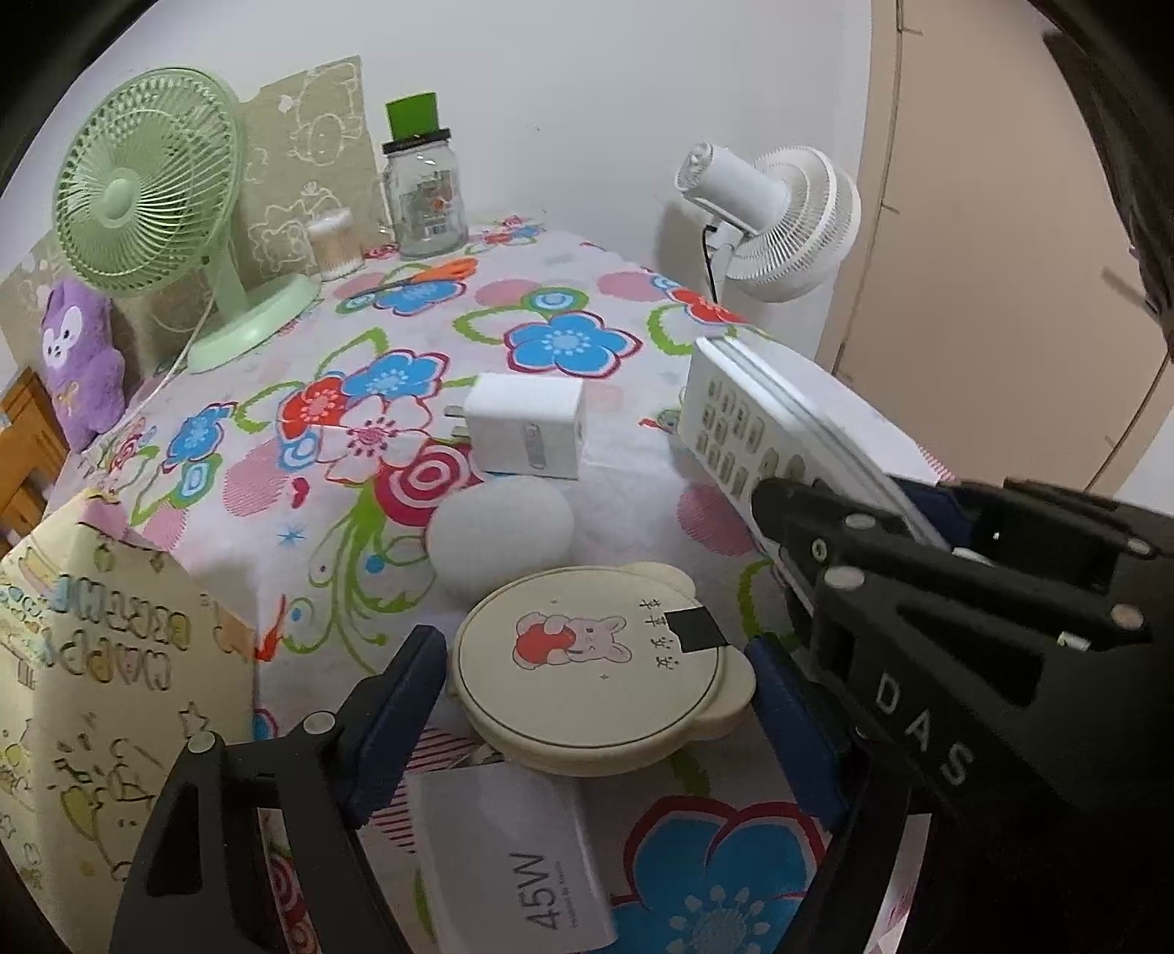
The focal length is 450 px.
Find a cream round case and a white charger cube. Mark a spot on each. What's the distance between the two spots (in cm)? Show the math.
Cream round case: pixel (572, 674), depth ≈ 10.7 cm
White charger cube: pixel (523, 422), depth ≈ 17.0 cm
Offset across the image ≈ 7.8 cm
Depth offset = 17.0 - 10.7 = 6.3 cm
Distance = √(offset across the image² + depth offset²) = √(7.8² + 6.3²) = 10.0 cm
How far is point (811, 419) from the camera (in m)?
0.122
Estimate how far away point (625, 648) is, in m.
0.115
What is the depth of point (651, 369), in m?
0.243
